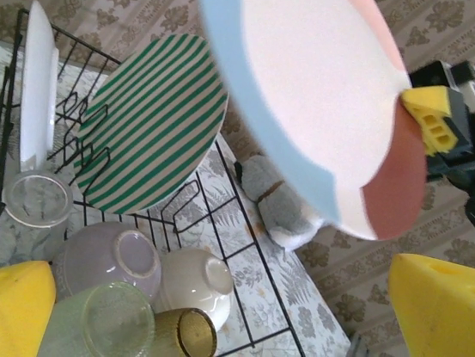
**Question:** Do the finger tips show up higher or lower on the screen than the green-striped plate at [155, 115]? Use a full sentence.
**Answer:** The finger tips are lower in the picture.

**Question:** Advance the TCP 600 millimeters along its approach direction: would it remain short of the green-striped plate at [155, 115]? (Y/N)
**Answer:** N

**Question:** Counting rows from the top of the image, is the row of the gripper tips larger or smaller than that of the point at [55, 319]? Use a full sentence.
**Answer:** The row number is smaller for the gripper tips.

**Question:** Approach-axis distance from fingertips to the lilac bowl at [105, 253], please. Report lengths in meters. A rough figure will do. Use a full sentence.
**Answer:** In the gripper's forward direction, the gap from the tips to the lilac bowl at [105, 253] measures 0.17 meters.

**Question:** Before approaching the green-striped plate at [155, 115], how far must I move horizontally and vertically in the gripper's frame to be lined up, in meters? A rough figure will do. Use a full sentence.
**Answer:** The in-plane displacement from the gripper axis to the green-striped plate at [155, 115] amounts to 0.07 meters left and 0.07 meters down.

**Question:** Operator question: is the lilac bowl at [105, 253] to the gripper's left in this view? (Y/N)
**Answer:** Y

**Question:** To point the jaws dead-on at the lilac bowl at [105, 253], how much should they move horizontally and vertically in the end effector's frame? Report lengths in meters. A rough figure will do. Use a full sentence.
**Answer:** To line the gripper up with the lilac bowl at [105, 253] in its own frame, it should move 0.10 meters left and 0.15 meters down.

